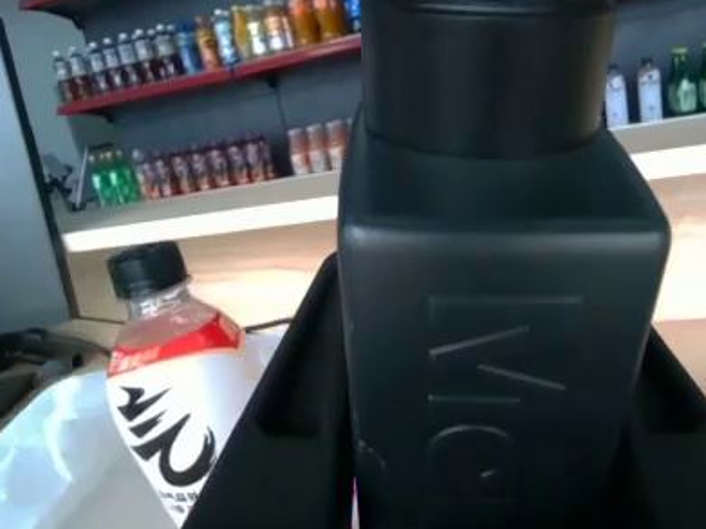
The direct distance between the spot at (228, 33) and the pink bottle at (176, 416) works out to 191.6 cm.
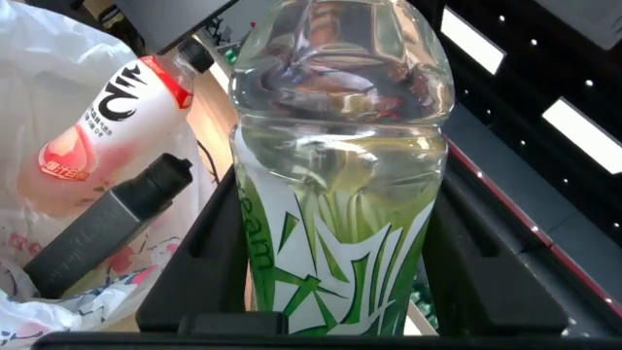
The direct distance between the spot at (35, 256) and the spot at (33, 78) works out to 14.1 cm.
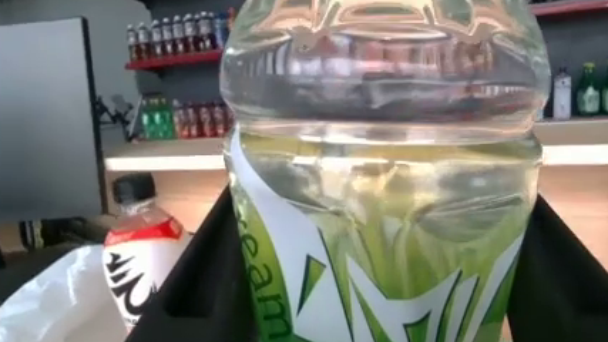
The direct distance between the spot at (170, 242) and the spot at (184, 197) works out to 49.6 cm.
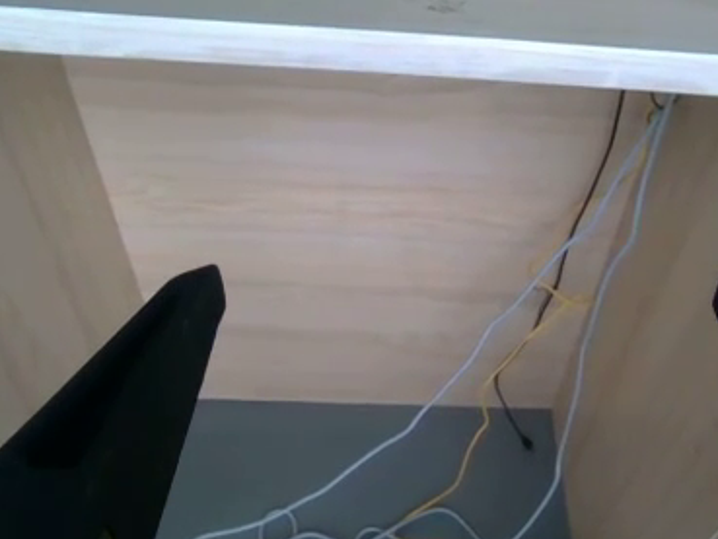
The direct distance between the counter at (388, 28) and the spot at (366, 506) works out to 105.4 cm.
